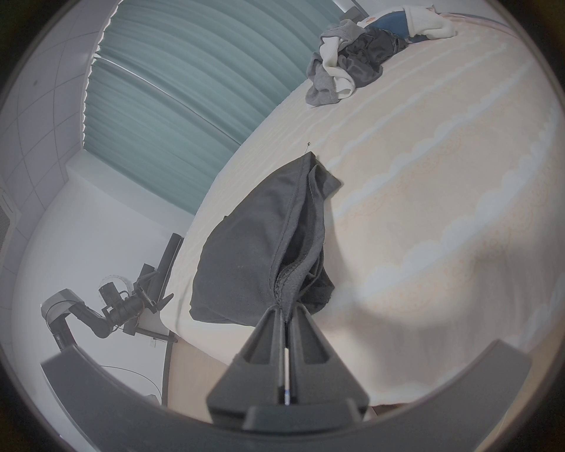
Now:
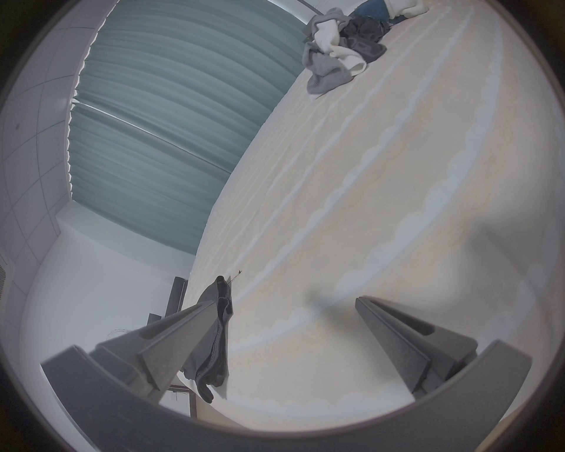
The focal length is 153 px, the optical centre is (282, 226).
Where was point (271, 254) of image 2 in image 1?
hidden
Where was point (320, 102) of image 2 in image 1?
[309, 115]
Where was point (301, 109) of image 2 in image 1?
[299, 113]
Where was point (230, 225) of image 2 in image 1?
[223, 201]
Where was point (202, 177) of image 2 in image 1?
[213, 143]
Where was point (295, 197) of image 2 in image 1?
hidden
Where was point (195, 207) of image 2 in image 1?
[202, 171]
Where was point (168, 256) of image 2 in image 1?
[169, 213]
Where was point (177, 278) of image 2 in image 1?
[174, 234]
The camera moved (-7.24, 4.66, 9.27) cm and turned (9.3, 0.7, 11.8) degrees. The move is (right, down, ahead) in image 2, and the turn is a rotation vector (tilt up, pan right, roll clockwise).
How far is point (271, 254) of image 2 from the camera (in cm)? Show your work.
Match in image 1: hidden, so can't triangulate
Depth by eye: about 19.8 cm
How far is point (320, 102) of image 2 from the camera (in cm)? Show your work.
Match in image 1: (309, 115)
Lens distortion: too large to triangulate
Depth by eye: about 27.2 cm
